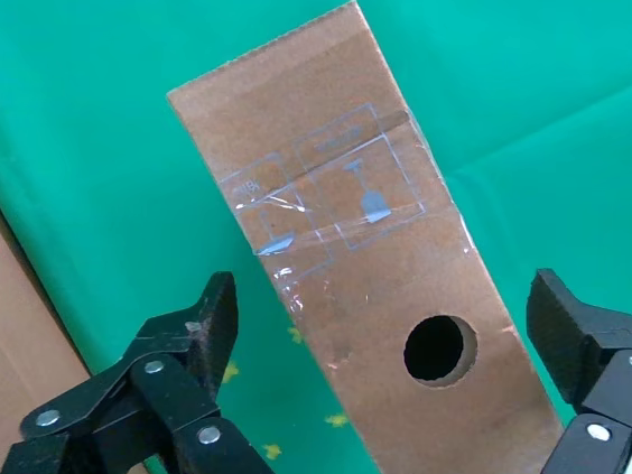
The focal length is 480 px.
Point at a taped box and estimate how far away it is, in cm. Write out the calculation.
Pixel: (295, 117)
Edges: (293, 318), (468, 232)
Size in pixels = √((468 - 293)² + (318 - 232)²) = 195 px
Physical size ≈ 5.2 cm
Distance from the camera = focal length · physical size / size in pixels = 480 · 5.2 / 195 = 12.8 cm
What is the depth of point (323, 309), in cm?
12.8
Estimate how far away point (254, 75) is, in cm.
12.3
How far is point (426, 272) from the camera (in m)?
0.13
